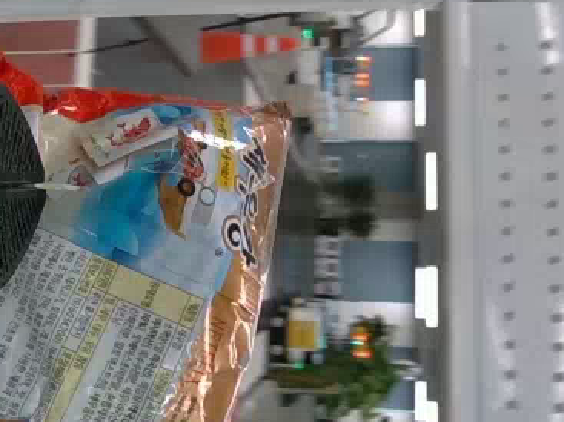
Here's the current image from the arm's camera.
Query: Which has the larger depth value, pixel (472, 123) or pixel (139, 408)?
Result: pixel (472, 123)
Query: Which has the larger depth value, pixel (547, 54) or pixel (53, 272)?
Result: pixel (547, 54)
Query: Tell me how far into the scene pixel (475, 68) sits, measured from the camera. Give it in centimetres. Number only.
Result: 37
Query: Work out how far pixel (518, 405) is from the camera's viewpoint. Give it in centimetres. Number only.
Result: 34
